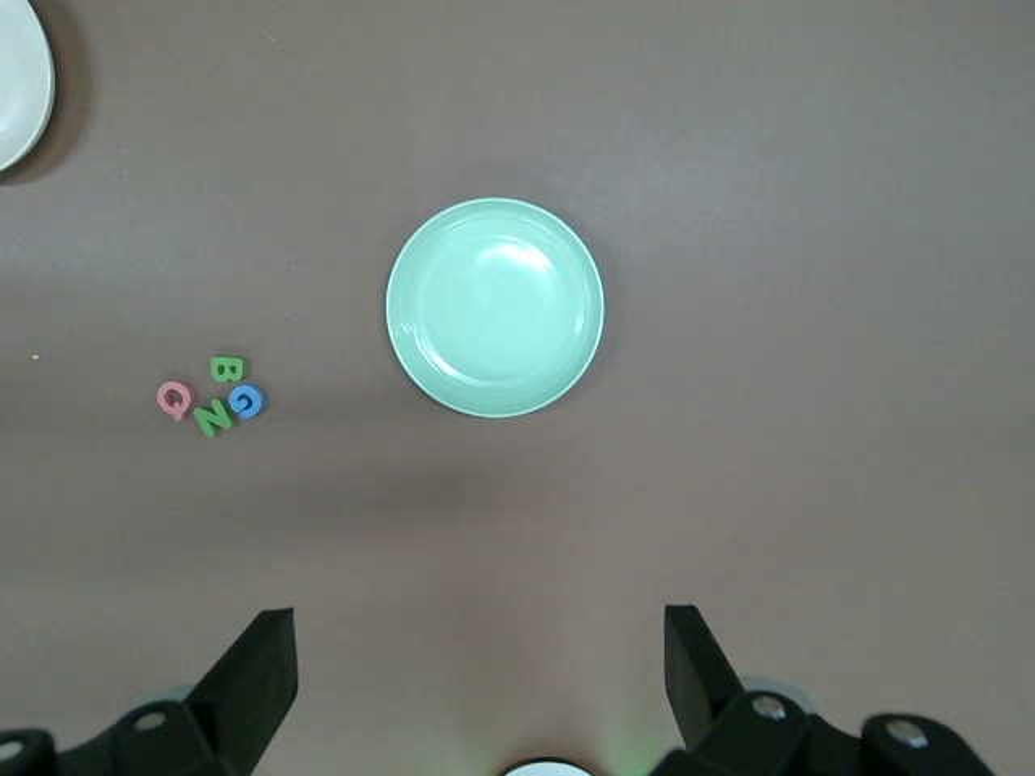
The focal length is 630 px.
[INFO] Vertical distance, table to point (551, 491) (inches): 0
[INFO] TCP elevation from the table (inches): 18
